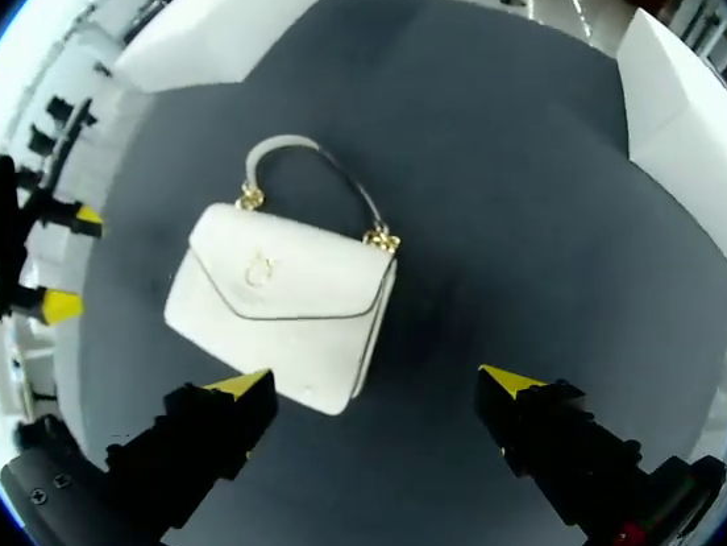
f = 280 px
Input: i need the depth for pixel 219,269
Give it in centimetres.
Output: 22.3
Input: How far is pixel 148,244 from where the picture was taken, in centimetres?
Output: 33.1
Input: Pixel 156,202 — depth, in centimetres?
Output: 34.0
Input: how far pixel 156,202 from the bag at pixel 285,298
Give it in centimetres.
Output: 32.5
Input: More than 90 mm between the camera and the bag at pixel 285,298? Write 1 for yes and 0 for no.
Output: 1
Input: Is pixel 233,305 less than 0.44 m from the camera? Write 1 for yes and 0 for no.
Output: 1
